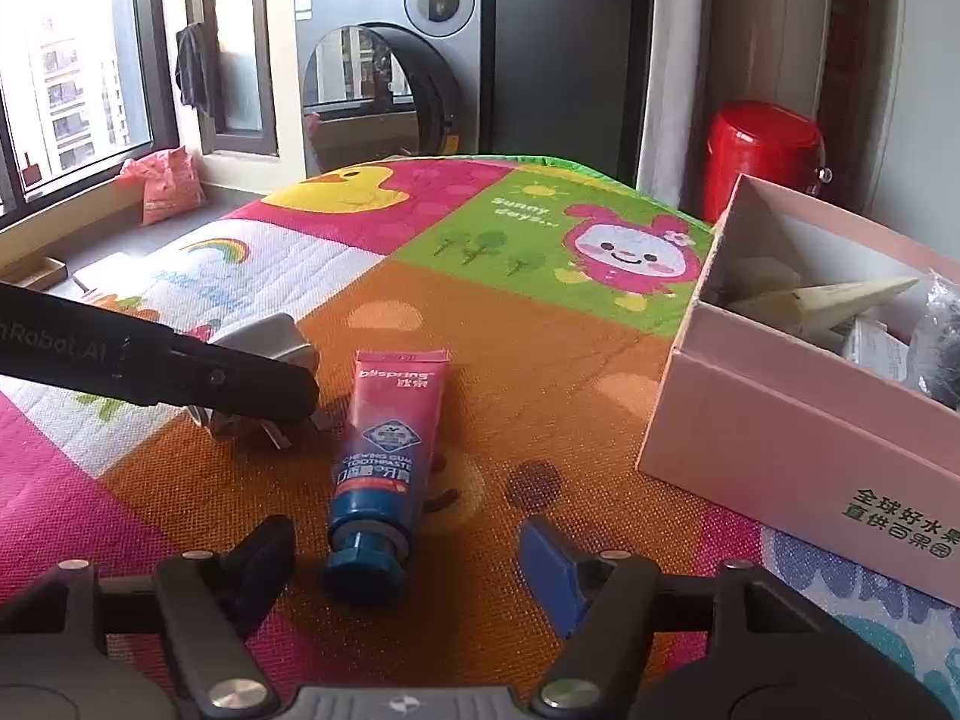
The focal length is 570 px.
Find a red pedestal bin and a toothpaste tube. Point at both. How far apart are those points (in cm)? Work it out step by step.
Red pedestal bin: at (765, 141), depth ≈ 81.5 cm
Toothpaste tube: at (382, 465), depth ≈ 16.7 cm
Gap across the image ≈ 83.8 cm
Depth gap = 81.5 - 16.7 = 64.8 cm
Straight-line distance = sqrt(gap across the image^2 + depth gap^2) = sqrt(83.8^2 + 64.8^2) = 105.9 cm
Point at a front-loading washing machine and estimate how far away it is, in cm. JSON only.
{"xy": [391, 38], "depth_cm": 110.1}
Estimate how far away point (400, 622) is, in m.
0.144
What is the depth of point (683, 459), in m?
0.169
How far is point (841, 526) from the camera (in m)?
0.140
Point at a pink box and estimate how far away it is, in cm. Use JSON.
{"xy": [765, 425], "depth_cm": 14.4}
